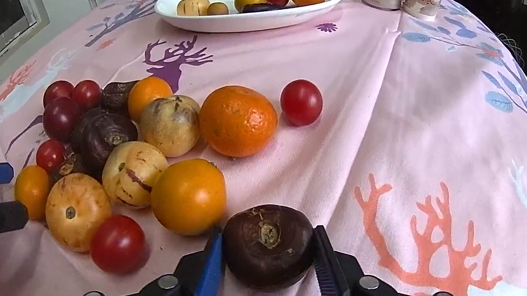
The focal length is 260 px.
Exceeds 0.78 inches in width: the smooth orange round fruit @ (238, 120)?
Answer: Yes
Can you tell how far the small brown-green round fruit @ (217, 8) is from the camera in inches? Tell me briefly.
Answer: Its depth is about 9.9 inches.
